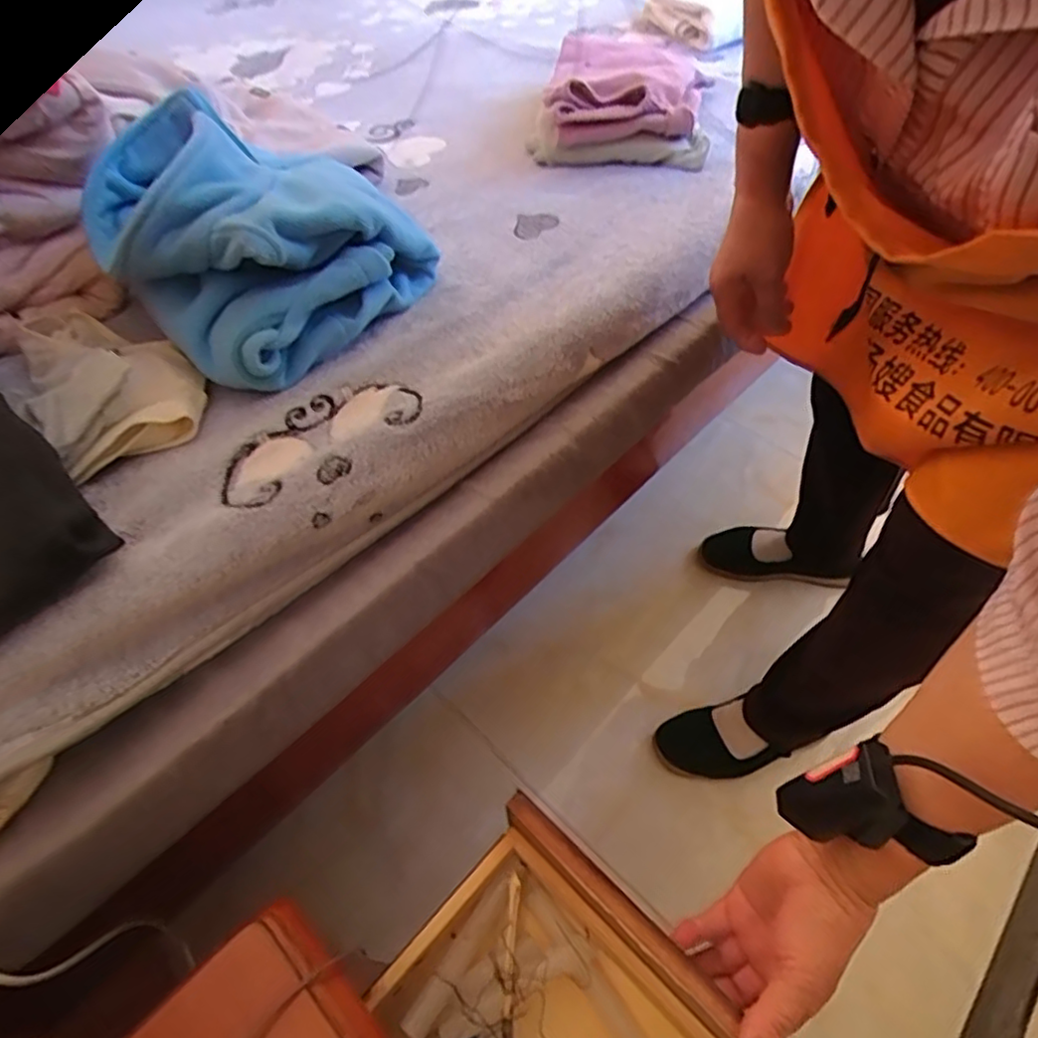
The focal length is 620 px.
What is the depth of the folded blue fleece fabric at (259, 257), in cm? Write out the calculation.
Edges: (139, 117), (352, 344)
True size ≈ 28.0 cm
Size in pixels = sqrt((352 - 139)^2 + (344 - 117)^2) = 311 px
Distance = focal length * true size / size in pixels = 620 * 28.0 / 311 = 55.8 cm
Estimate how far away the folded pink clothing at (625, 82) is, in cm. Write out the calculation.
Edges: (548, 82), (707, 82)
True size ≈ 20.4 cm
Size in pixels = 707 - 548 = 159 px
Distance = focal length * true size / size in pixels = 620 * 20.4 / 159 = 79.5 cm
